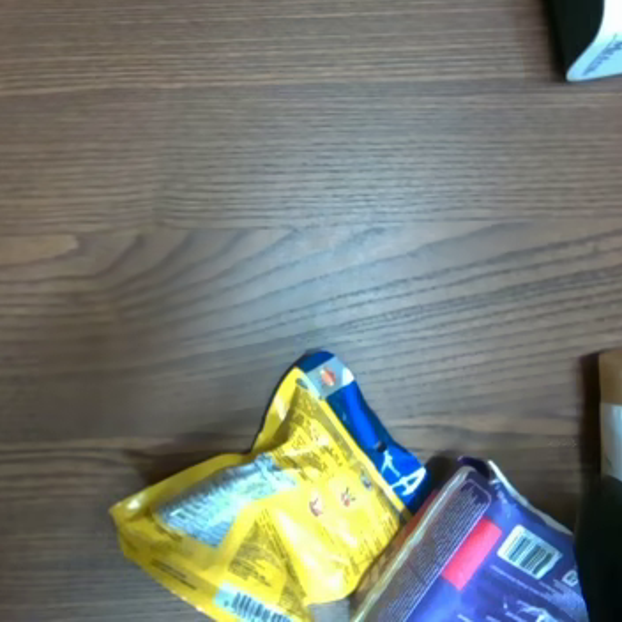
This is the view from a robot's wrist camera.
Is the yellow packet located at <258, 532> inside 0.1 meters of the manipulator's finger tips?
No.

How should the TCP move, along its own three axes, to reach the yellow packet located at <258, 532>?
Left by 0.004 meters; down by 0.181 meters; forward by 0.159 meters.

